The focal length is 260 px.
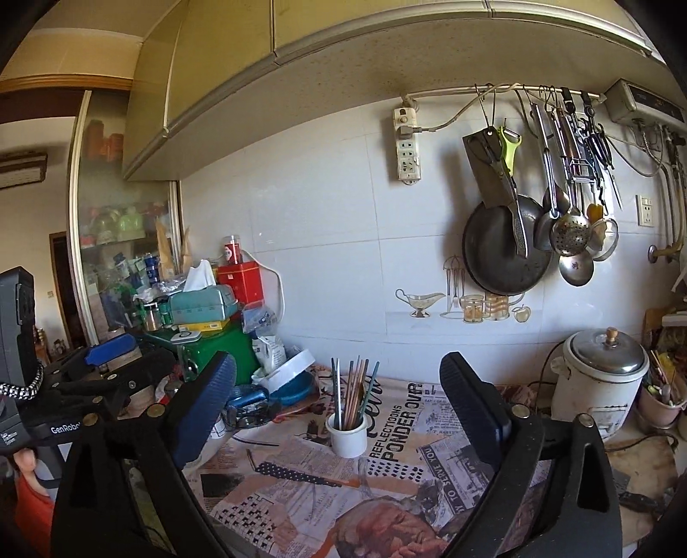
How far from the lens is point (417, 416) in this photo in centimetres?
62.8

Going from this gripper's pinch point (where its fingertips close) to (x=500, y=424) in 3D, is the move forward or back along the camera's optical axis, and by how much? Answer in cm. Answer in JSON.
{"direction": "back", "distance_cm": 6.3}

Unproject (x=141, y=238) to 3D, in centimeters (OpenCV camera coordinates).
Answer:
(-84.6, -19.7, 91.4)

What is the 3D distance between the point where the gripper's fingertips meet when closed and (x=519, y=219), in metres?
0.512

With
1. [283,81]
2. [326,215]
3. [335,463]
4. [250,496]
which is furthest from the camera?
[326,215]

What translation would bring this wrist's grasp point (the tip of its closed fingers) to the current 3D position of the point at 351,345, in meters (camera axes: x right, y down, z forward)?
(0.048, 0.153, 0.667)

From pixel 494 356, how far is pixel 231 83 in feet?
3.058

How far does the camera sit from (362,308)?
75.6cm

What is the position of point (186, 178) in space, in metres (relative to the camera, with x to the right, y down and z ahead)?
(-0.670, -0.474, 0.987)

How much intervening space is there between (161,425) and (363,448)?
0.580 meters

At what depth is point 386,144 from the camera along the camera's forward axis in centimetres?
61.9

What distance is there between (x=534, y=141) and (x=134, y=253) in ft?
4.735

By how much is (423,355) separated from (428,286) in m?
0.200

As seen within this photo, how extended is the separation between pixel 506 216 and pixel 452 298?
0.852ft

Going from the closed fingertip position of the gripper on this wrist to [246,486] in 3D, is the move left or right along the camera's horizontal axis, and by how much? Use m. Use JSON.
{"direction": "left", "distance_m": 0.198}

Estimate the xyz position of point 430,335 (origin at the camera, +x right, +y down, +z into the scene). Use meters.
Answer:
(0.258, 0.142, 0.684)

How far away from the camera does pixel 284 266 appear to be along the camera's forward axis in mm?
842

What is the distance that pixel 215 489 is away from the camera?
1.344 feet

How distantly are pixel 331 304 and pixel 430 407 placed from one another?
42.4 cm

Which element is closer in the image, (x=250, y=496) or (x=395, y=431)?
(x=250, y=496)

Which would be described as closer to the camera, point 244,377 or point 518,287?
point 518,287

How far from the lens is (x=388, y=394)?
749 mm

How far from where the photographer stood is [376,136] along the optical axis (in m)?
0.625

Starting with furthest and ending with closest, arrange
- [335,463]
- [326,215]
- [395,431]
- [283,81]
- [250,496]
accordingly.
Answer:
[326,215]
[395,431]
[335,463]
[283,81]
[250,496]

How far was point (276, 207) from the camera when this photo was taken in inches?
31.76

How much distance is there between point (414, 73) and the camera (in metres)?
0.437

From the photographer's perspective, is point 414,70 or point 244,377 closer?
point 414,70
